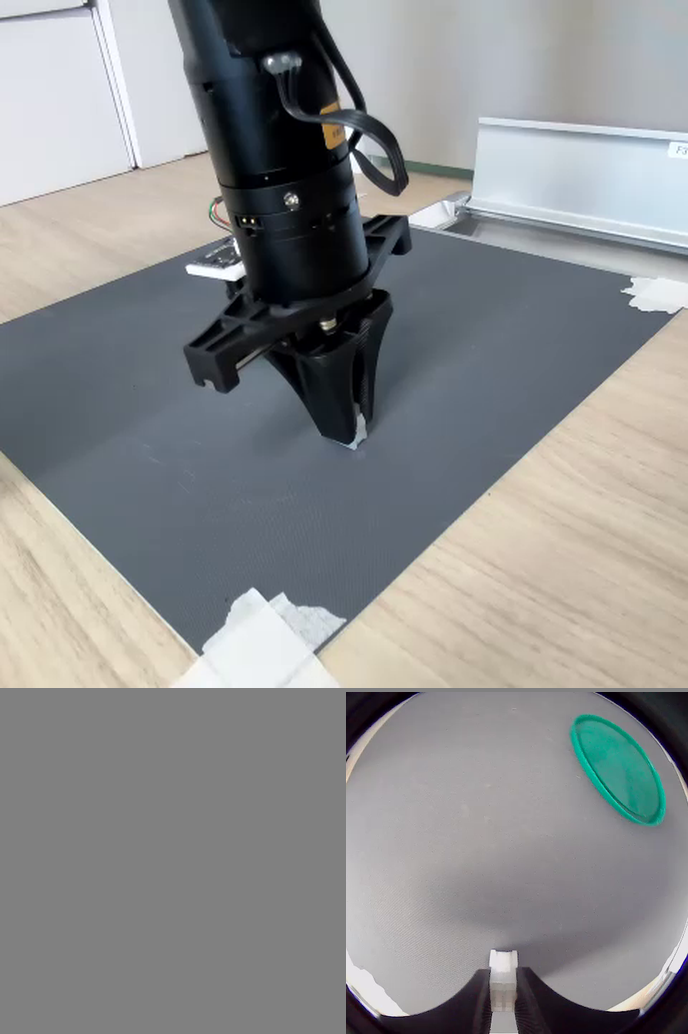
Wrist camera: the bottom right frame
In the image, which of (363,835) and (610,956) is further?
(610,956)

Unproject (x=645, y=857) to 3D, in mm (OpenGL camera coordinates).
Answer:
(78, 4, -94)

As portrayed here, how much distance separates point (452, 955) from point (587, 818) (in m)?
0.090

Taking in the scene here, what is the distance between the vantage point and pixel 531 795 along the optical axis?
0.081 m

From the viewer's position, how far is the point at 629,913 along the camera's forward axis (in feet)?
0.313

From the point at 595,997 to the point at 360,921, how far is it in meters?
0.169

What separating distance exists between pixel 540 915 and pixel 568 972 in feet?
0.140

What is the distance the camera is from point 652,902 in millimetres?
99

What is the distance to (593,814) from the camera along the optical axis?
3.40 inches

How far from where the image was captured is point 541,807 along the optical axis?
82mm

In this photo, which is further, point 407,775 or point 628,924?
point 628,924

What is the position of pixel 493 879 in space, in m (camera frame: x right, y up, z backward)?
(-0.010, -0.006, -0.082)

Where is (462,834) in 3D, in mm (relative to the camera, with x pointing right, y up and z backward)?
(-22, 11, -78)

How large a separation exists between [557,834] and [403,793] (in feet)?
0.240

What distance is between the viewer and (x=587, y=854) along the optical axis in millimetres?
87

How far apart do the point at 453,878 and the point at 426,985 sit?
0.228ft

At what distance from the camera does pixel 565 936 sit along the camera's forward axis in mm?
89

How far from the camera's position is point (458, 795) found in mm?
77

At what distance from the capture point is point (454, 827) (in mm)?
78

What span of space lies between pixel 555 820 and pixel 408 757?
8.1 centimetres
